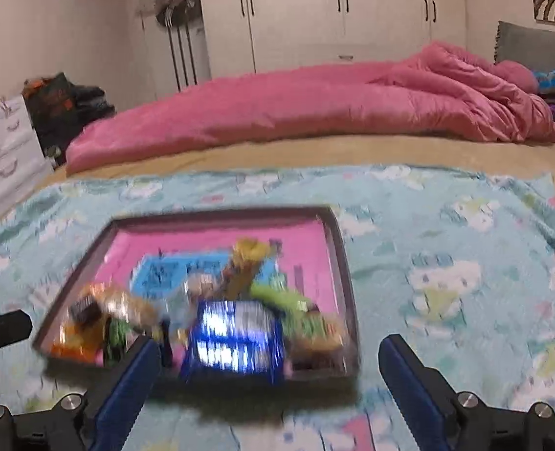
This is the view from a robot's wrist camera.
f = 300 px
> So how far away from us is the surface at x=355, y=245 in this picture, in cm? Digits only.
34.8
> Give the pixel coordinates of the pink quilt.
x=324, y=109
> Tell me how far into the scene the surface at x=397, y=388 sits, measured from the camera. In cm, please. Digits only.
8.5
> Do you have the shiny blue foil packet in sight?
yep
